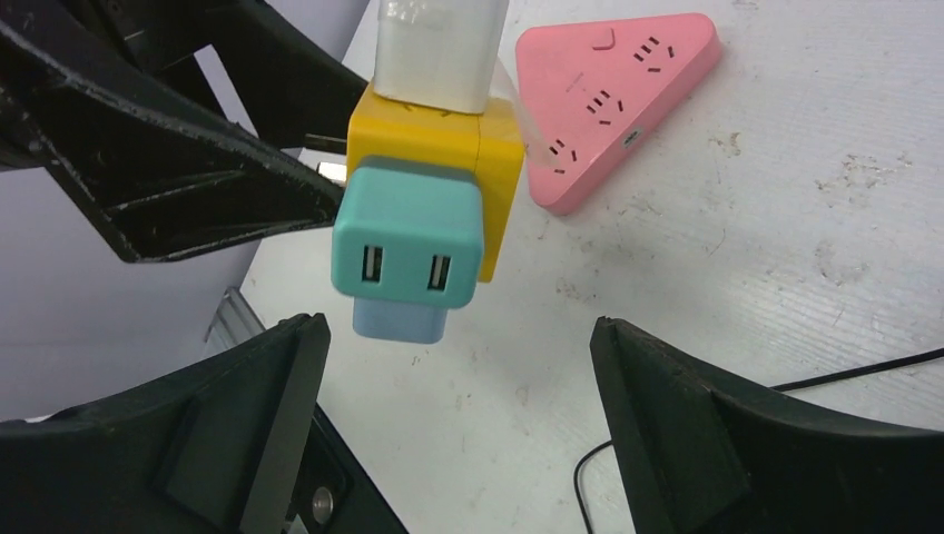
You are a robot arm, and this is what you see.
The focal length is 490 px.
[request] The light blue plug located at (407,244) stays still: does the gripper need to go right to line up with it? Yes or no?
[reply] No
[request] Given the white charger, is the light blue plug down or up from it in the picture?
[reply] Down
